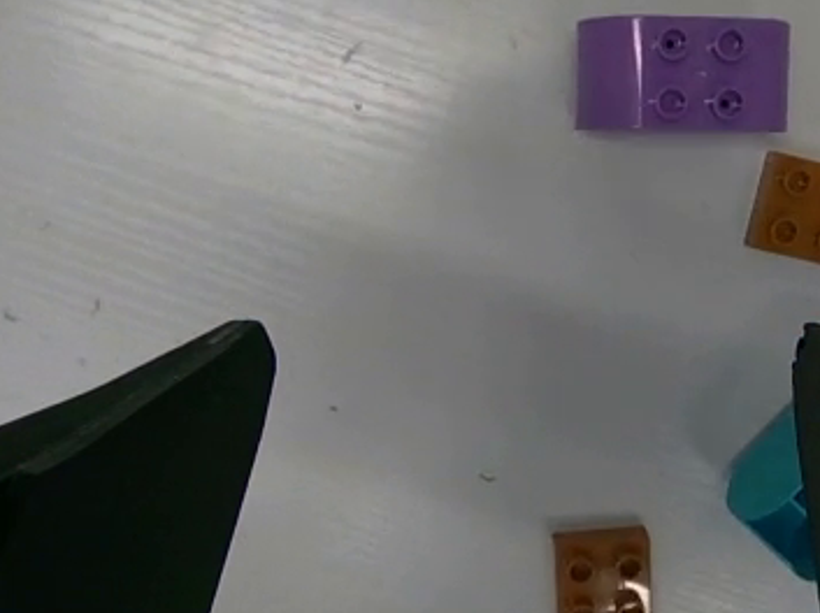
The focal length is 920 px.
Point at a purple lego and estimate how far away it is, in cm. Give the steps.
Pixel: (684, 77)
Edge pixels: (577, 75), (788, 75)
Span in the image = 788 - 577 = 211 px
Real span ≈ 5.9 cm
Distance = focal length × real span / span in the image = 920 × 5.9 / 211 = 25.7 cm
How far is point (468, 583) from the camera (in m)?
0.300
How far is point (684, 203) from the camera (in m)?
0.292
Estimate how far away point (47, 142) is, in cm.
27.1
